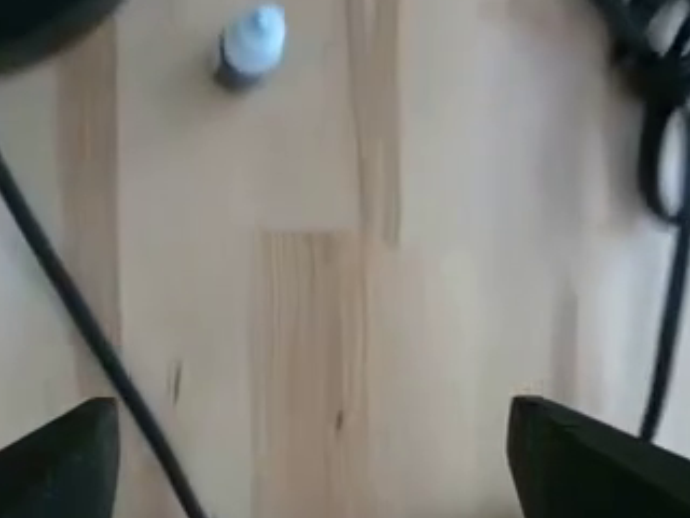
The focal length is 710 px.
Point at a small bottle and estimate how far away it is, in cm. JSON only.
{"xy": [251, 50], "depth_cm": 20.5}
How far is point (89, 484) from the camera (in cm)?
8.9
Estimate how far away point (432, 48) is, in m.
0.256
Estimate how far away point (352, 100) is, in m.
0.250
